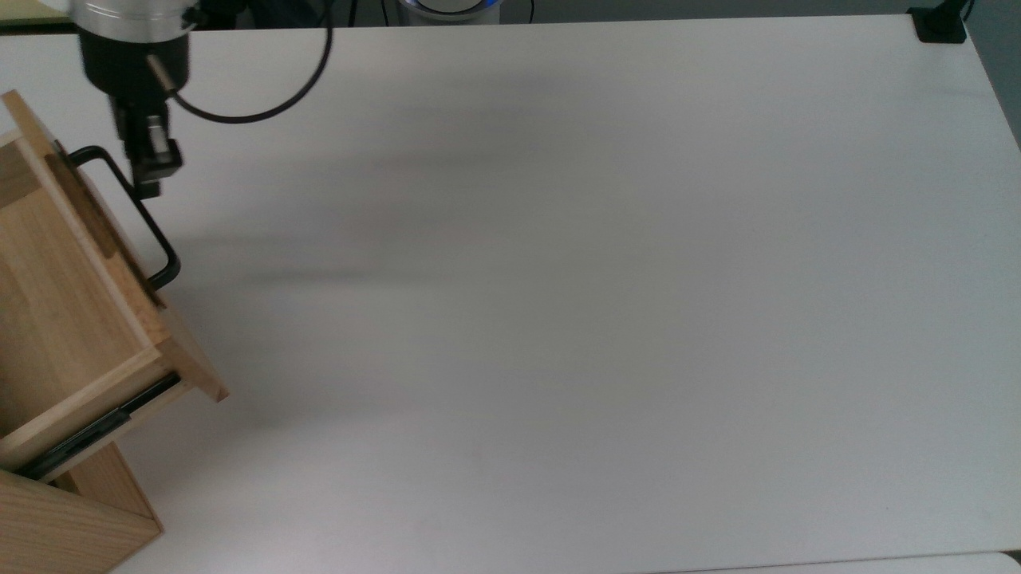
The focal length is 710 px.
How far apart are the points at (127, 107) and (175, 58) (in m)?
0.07
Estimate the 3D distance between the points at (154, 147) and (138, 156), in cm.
4.9
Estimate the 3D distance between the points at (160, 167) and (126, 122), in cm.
4.5
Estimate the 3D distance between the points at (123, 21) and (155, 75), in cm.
5.2
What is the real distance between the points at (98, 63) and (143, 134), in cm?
6.1
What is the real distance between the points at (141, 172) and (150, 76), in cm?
9.3
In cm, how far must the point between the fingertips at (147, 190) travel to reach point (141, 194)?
1.5
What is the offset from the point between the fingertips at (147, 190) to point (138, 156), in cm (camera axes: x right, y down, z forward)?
1.9, -2.2, -5.2
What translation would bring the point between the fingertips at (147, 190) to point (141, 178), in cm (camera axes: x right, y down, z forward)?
2.5, -0.3, -5.8
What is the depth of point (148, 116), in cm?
54.2
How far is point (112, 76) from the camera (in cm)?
51.2
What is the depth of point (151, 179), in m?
0.62
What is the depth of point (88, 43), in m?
0.50
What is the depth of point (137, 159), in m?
0.59
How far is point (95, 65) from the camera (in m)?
0.51
